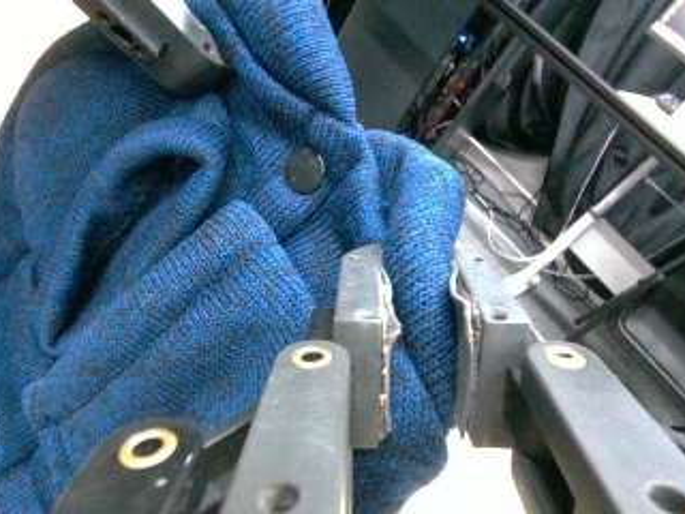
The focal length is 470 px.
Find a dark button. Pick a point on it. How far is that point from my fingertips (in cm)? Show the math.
Where the fingertips would meet: pixel (408, 283), depth: about 11.2 cm
Dark button: pixel (307, 170), depth: about 12.8 cm
Forward = object depth - fingertip depth = 12.8 - 11.2 = 1.6 cm
Right of the fingertips: about -2.7 cm
Down from the fingertips: about -3.0 cm
Total distance = sqrt(forward^2 + right^2 + down^2) = sqrt(1.6^2 + (-2.7)^2 + (-3.0)^2) = 4.3 cm
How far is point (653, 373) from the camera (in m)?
1.029
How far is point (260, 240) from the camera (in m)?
0.101
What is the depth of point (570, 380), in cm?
6.3
